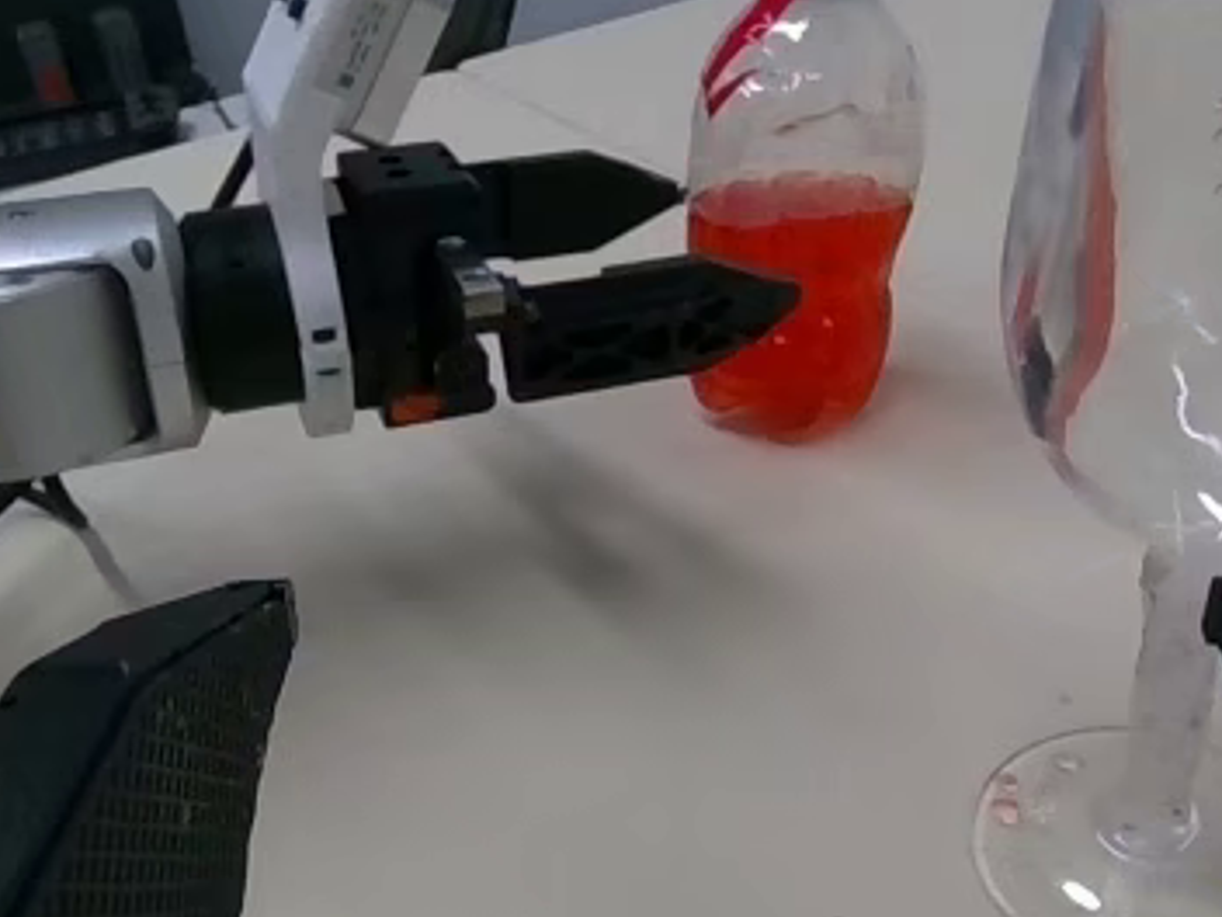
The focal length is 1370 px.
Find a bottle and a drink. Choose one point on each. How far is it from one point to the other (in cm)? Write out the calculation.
Bottle: pixel (810, 92), depth ≈ 35.2 cm
Drink: pixel (824, 230), depth ≈ 36.9 cm
Gap across the image ≈ 3.3 cm
Depth gap = 36.9 - 35.2 = 1.7 cm
Distance = sqrt(gap across the image^2 + depth gap^2) = sqrt(3.3^2 + 1.7^2) = 3.7 cm
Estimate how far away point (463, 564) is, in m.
0.374
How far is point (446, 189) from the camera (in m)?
0.313
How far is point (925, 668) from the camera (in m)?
0.324
